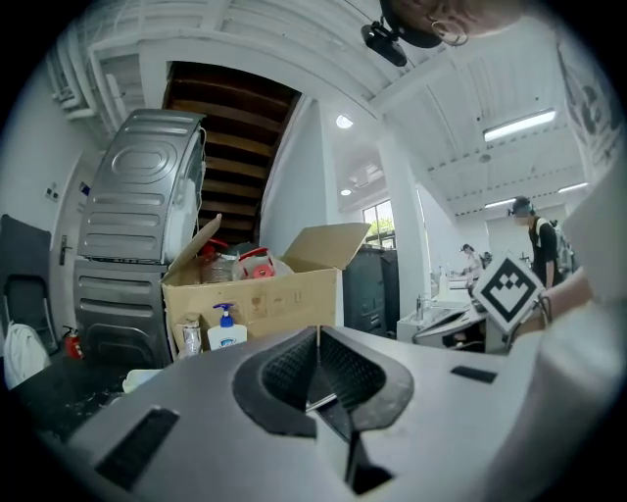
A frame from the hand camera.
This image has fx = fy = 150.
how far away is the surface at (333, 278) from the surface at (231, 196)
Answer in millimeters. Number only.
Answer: 1875
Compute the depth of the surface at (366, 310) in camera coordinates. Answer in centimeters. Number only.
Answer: 106.7
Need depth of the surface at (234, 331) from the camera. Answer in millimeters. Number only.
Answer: 292
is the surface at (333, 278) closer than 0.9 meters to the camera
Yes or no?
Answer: yes
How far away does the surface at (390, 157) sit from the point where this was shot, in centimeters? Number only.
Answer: 134.2
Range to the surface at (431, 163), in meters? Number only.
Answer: 2.018
